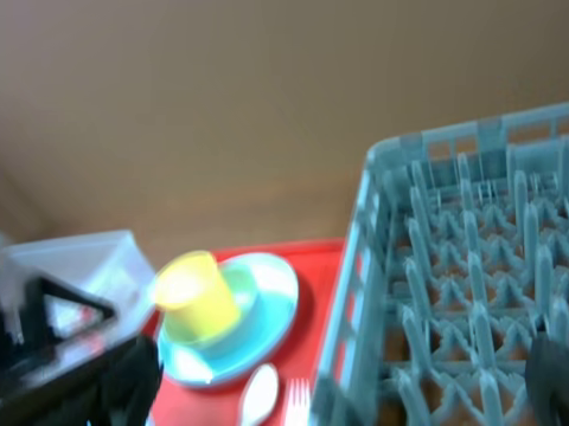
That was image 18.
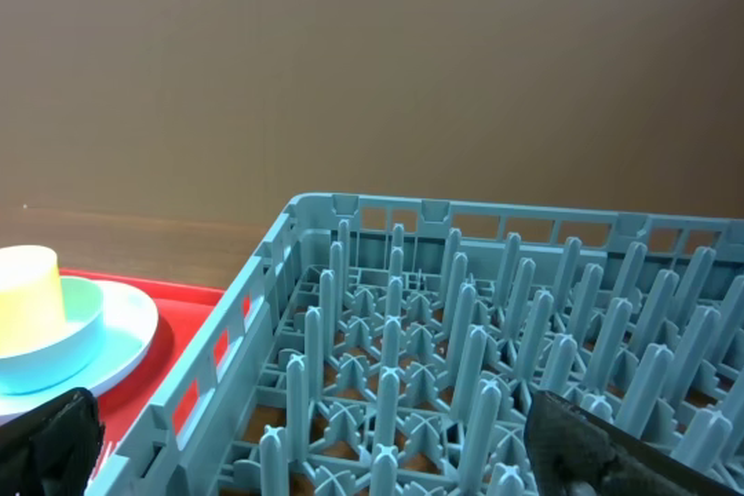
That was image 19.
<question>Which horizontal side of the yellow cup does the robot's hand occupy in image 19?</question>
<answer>right</answer>
